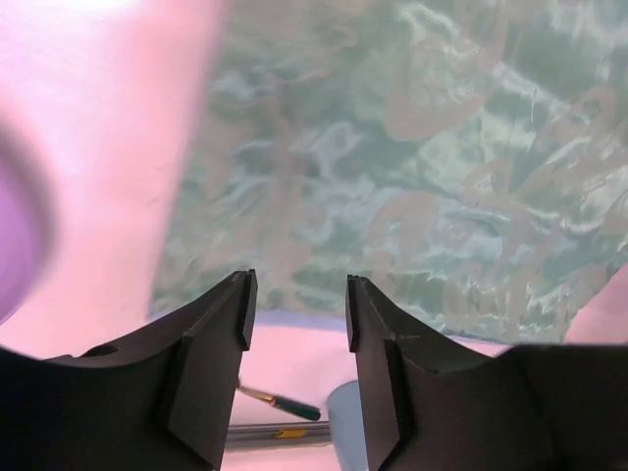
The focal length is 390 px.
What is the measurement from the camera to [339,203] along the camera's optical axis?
0.32m

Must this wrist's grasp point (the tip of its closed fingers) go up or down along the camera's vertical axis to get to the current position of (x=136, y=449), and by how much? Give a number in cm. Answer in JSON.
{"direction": "down", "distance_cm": 1.9}

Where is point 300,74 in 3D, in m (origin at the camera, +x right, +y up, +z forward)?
(-0.009, 0.107, 0.250)

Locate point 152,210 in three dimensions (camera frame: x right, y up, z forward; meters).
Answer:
(-0.115, 0.020, 0.274)

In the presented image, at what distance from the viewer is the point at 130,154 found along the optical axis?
0.816ft

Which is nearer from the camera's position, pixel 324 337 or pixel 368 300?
pixel 368 300

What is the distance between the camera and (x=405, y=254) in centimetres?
37.2

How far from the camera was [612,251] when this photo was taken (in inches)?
18.89

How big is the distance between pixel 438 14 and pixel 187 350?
0.878ft

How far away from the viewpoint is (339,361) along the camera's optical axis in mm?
443

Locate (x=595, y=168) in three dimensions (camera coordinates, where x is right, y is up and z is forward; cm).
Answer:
(28.2, 7.1, 38.2)

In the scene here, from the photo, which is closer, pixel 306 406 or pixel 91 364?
pixel 91 364

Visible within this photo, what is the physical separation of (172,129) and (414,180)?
0.19m

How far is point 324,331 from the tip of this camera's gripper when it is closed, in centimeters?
26.8

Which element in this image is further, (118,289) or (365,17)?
(118,289)

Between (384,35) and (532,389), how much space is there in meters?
0.27

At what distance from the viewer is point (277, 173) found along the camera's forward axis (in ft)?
0.93

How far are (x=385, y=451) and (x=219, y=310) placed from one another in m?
0.05

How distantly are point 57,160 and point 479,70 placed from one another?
0.30 metres

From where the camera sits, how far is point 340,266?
35.1 centimetres

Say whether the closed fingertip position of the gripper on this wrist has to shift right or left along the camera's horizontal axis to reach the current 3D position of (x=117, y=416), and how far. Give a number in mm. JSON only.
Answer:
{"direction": "left", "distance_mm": 23}

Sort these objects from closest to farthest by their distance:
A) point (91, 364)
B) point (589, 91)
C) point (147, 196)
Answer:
point (91, 364) → point (147, 196) → point (589, 91)

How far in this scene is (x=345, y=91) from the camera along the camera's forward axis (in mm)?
265

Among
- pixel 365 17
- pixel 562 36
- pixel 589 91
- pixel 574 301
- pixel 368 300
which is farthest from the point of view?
pixel 574 301

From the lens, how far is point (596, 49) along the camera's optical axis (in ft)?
1.00

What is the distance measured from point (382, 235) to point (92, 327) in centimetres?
25.8

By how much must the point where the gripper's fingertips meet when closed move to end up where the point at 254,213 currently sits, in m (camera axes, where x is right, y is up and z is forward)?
(-0.040, 0.036, 0.148)
